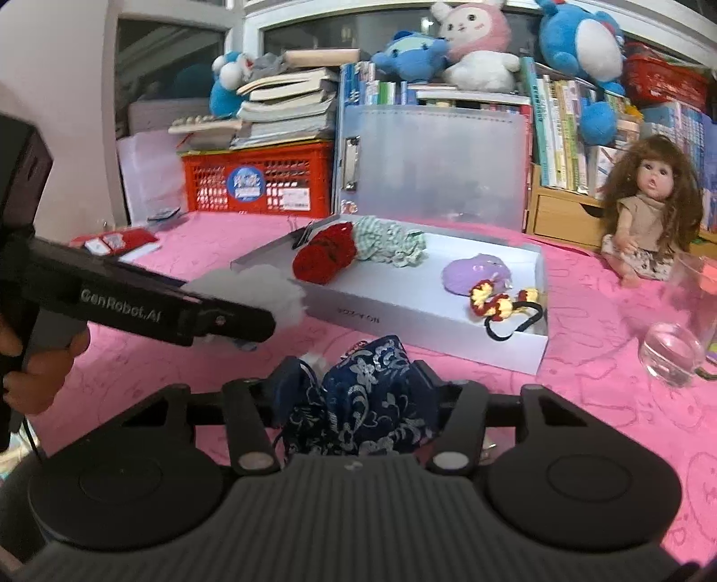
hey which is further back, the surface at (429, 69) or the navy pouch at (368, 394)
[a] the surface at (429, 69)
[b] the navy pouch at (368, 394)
[a]
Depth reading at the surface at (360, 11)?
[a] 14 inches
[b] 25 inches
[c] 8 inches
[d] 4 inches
[b]
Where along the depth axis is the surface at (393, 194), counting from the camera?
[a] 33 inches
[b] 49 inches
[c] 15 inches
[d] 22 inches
[d]
